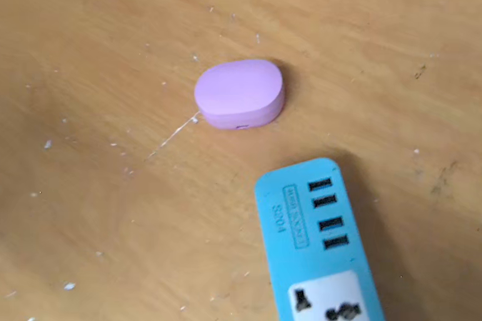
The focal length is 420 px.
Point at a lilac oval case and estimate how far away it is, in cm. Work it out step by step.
Location: (241, 87)
Endpoints: (195, 100), (283, 89)
Size in the image = √((283 − 195)² + (100 − 89)²) = 89 px
Physical size ≈ 5.9 cm
Distance = focal length × physical size / size in the image = 420 × 5.9 / 89 = 27.8 cm
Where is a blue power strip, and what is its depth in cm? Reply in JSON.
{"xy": [329, 306], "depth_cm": 20.1}
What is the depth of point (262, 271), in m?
0.24
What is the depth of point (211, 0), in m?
0.36
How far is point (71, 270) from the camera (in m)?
0.27
